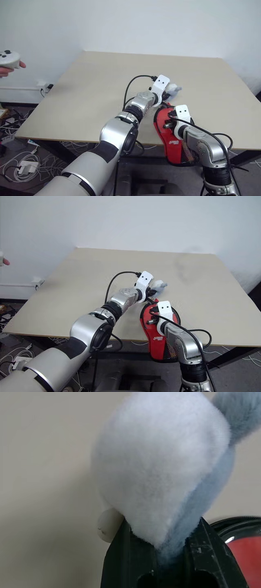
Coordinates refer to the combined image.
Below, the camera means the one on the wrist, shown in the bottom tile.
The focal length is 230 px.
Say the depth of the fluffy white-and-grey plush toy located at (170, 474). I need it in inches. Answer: 2.4 in
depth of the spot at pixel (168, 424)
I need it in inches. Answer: 2.5 in
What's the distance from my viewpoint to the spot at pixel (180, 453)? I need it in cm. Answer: 6.0 cm
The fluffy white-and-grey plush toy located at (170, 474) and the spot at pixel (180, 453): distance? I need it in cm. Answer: 0.6 cm
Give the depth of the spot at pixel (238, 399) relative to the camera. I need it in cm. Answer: 6.6 cm
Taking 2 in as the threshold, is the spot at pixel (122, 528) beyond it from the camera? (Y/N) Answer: Y
